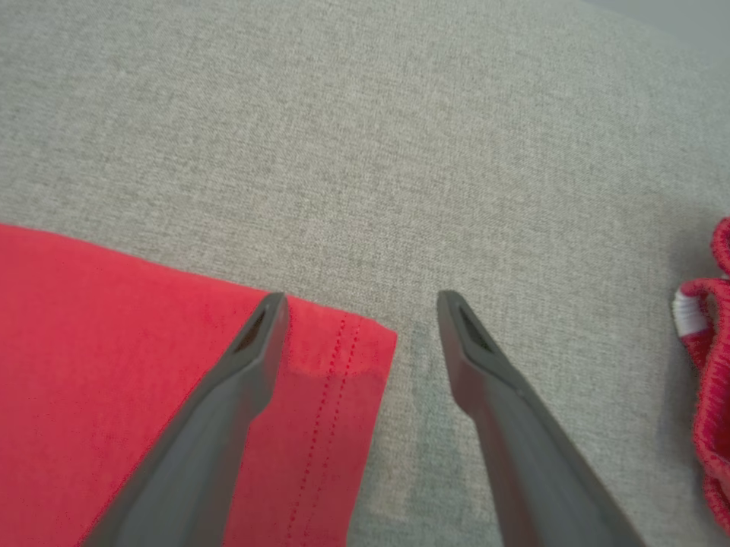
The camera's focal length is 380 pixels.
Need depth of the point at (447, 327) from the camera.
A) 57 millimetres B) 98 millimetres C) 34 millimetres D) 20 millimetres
B
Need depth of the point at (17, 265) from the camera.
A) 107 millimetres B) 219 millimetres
A
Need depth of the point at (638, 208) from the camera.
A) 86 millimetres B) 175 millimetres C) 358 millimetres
B
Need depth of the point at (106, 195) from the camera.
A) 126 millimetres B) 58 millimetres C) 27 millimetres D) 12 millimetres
A
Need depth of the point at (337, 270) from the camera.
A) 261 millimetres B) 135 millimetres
B
